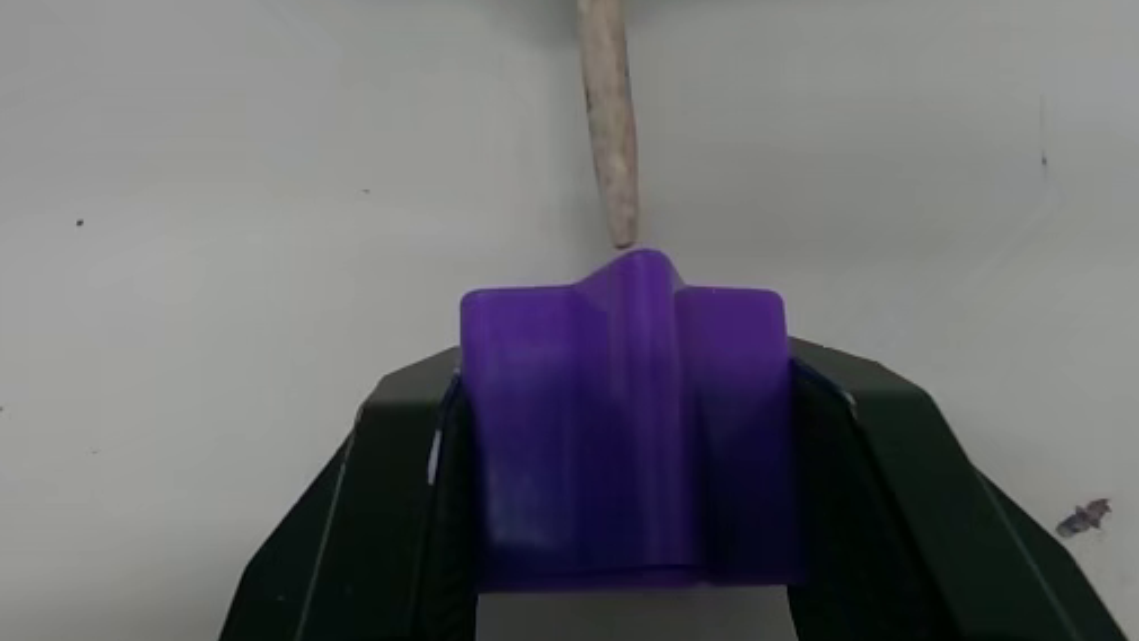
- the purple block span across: 28 millimeters.
